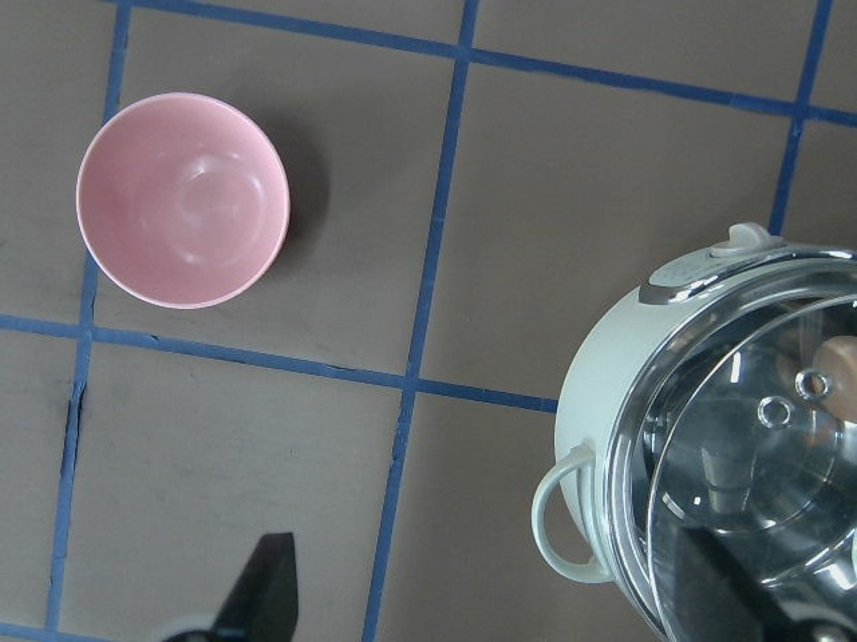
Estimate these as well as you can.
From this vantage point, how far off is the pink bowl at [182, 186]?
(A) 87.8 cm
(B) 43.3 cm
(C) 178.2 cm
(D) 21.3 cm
(B)
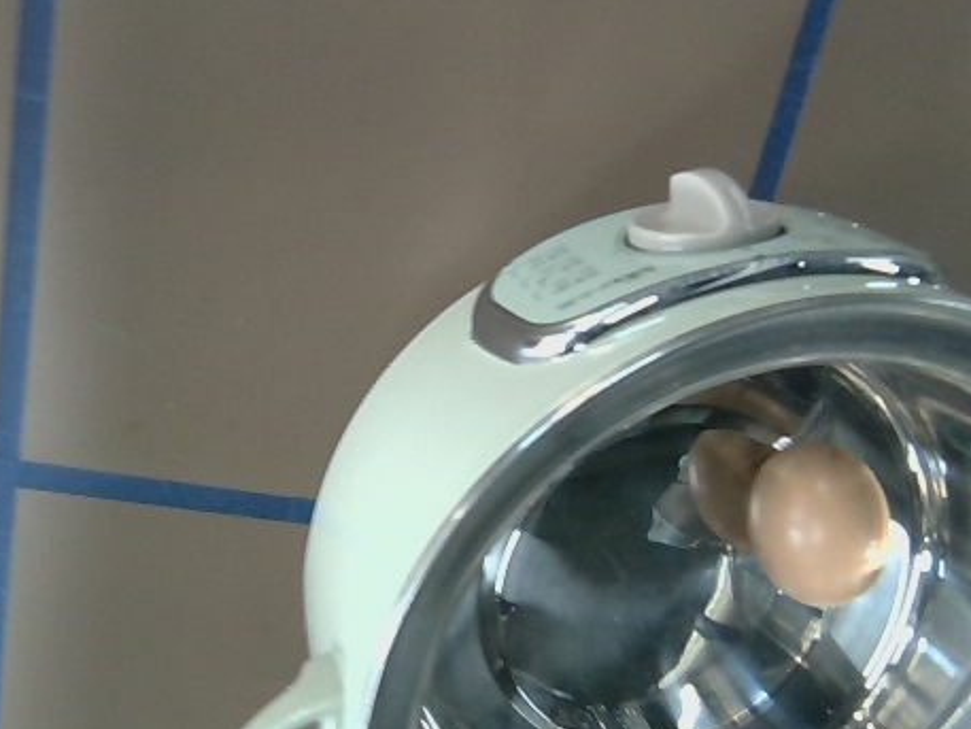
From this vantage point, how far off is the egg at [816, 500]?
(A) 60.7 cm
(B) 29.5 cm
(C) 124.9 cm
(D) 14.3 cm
(B)
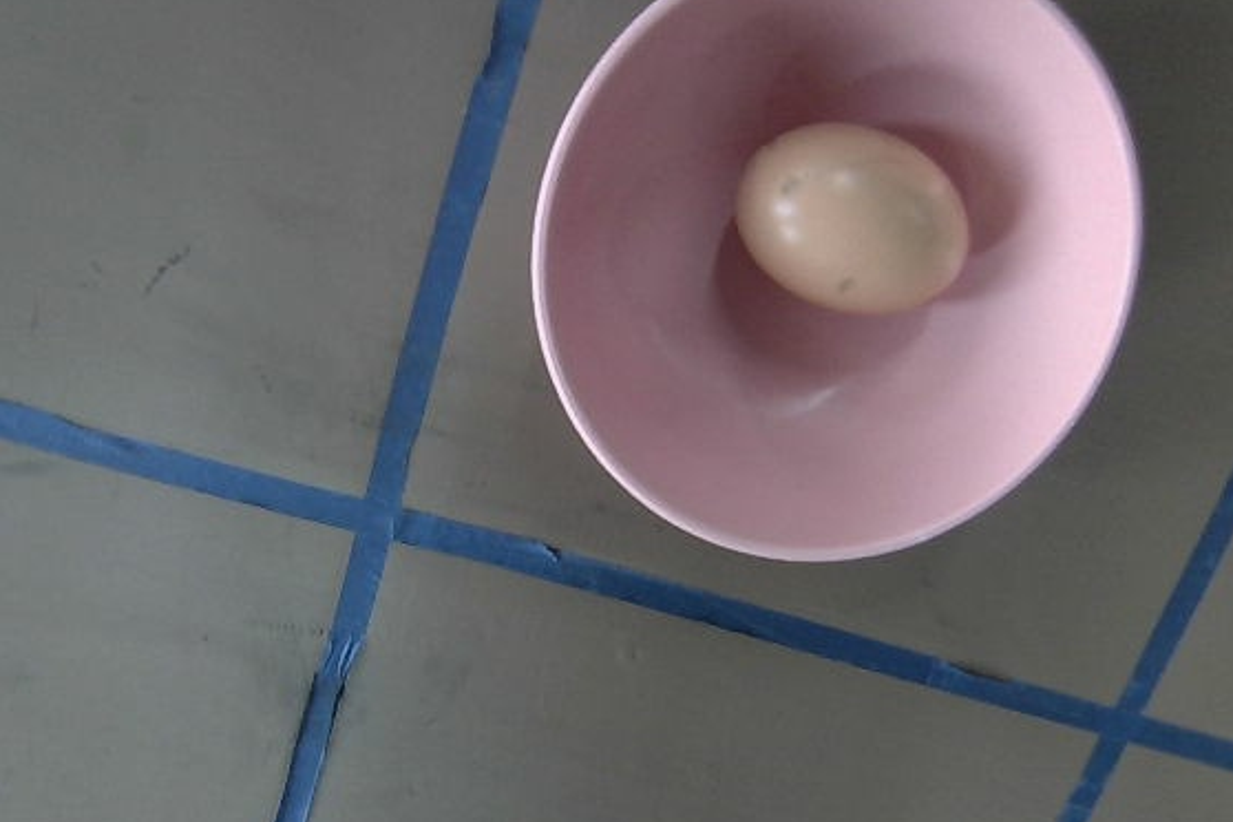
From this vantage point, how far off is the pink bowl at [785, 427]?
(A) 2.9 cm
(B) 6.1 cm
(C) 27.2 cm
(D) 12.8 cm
(C)
